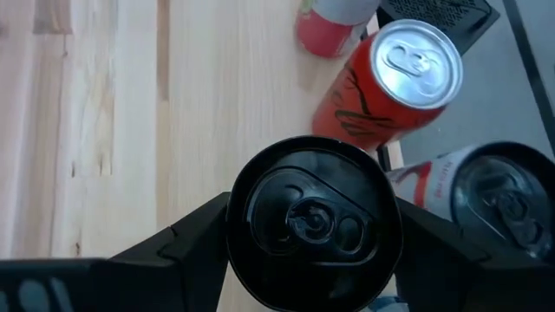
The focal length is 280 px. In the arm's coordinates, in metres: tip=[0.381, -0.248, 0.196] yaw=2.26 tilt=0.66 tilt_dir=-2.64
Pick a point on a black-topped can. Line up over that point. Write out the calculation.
Black-topped can: pixel (315, 232)
Spot straight below the gripper: (307, 205)
Offset right in the image ≈ -0.003 m
Offset up in the image ≈ -0.010 m
Image right, in the arm's axes = (cos(yaw), sin(yaw)) = (cos(2.26), sin(2.26)) = (-0.636, 0.772)
Image up, in the arm's axes = (-sin(yaw), cos(yaw)) = (-0.772, -0.636)
Move = offset right × image right + offset up × image up = -0.003 × (-0.636, 0.772) + (-0.010) × (-0.772, -0.636) = (0.010, 0.004) m
Target = tip + move = (0.381, -0.248) + (0.010, 0.004) = (0.391, -0.244) m
Distance to move = √(0.010² + 0.004²) = 0.011 m
Already lined up (within 0.02 m)? 0.011 < 0.02, so yes
